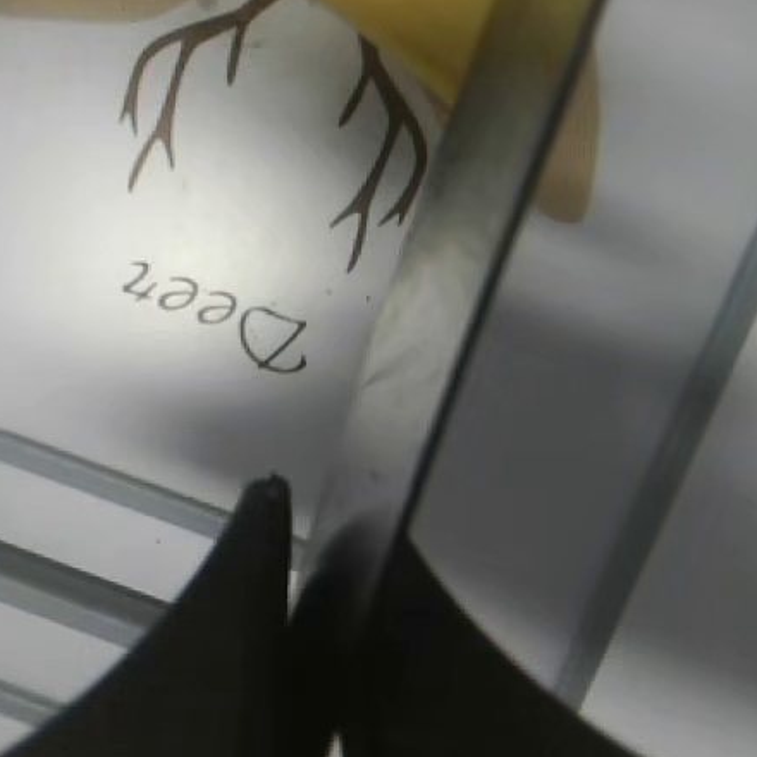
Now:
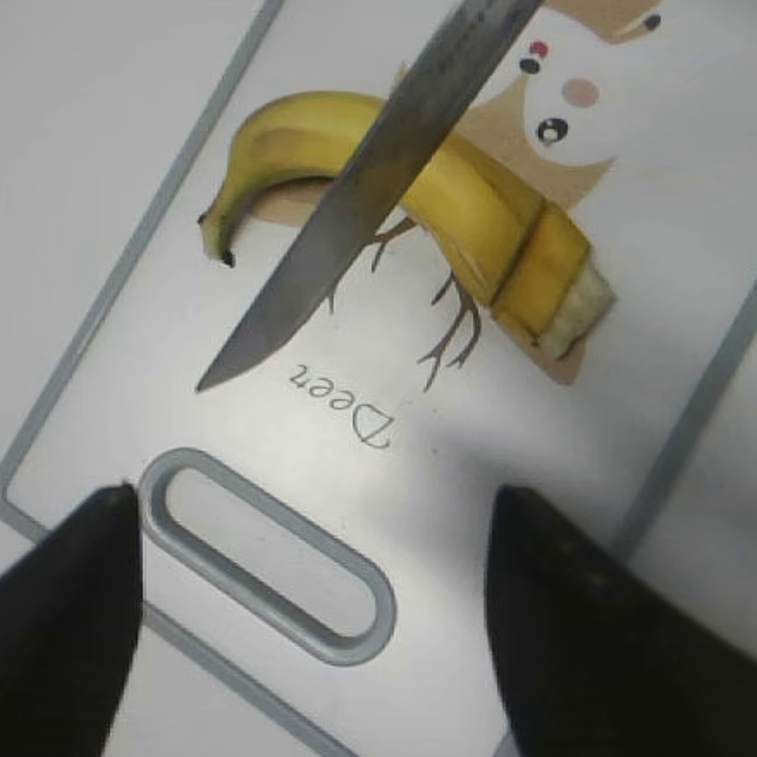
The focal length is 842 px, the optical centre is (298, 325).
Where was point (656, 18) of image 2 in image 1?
out of view
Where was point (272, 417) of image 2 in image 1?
[105, 353]
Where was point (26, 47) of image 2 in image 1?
out of view
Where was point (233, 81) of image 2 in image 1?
out of view
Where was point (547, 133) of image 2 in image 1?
out of view
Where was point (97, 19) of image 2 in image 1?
out of view
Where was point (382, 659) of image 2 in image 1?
hidden
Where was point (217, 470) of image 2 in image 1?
[31, 454]
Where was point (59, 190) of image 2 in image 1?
out of view
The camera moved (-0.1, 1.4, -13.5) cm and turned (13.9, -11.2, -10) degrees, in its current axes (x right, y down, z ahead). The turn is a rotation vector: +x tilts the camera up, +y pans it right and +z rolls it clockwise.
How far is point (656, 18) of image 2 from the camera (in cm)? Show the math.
Same point in image 1: out of view, so can't triangulate
Estimated depth ≈ 32.0 cm
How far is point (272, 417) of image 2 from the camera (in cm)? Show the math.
Same point in image 1: (105, 353)
Lens distortion: small
Corrected for the turn = (105, 353) rotated by (-13.9, 11.2, 10) degrees = (249, 539)
Disparity in y = 539 − 417 = 122 px
Pixels from centre = 539 − 325 = 214 px
Depth = (focal length × move down − pixels from centre × move ahead) ÷ disparity = (842 × 1.4 − 214 × (-13.5)) ÷ 122 = (1178.8 − (-2889)) ÷ 122 = 4067.8 ÷ 122 = 33.3 cm
